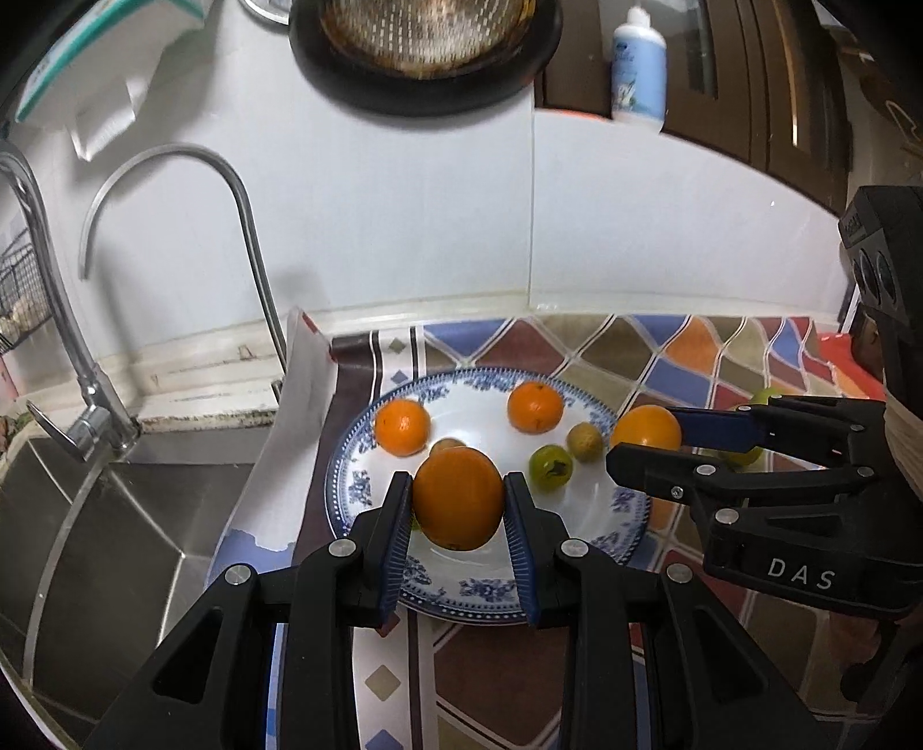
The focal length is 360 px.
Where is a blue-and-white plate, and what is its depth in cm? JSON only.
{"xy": [462, 587], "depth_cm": 16.5}
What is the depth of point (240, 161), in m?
0.228
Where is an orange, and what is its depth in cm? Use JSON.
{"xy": [456, 485], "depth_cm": 10.2}
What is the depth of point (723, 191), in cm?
27.5
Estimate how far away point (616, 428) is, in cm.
15.1
